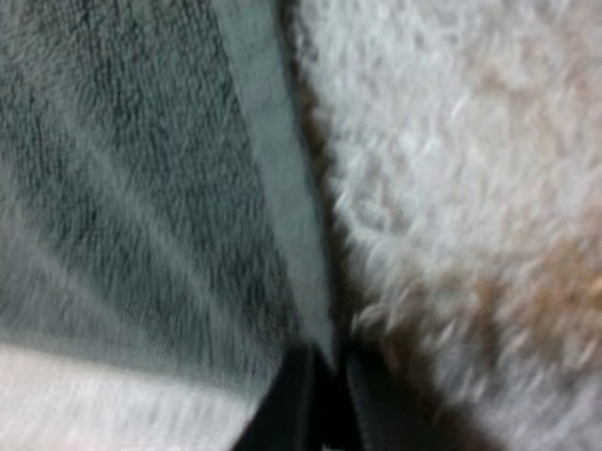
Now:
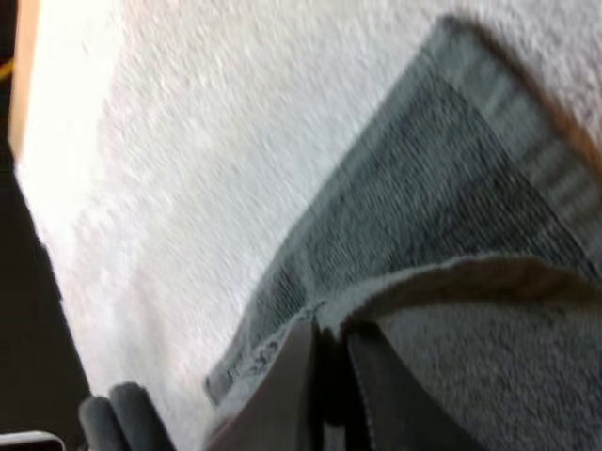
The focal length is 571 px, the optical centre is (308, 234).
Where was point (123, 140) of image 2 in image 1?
out of view
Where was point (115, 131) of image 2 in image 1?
out of view
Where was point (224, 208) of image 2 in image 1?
out of view
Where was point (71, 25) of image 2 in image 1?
out of view
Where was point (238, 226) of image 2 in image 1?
out of view
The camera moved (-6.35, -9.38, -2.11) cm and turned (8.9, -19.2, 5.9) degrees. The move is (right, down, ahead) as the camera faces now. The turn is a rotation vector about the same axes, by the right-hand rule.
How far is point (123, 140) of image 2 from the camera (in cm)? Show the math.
Same point in image 1: out of view, so can't triangulate
Depth by eye ≈ 35.6 cm
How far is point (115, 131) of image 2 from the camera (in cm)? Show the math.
Same point in image 1: out of view, so can't triangulate
Depth by eye ≈ 36.6 cm
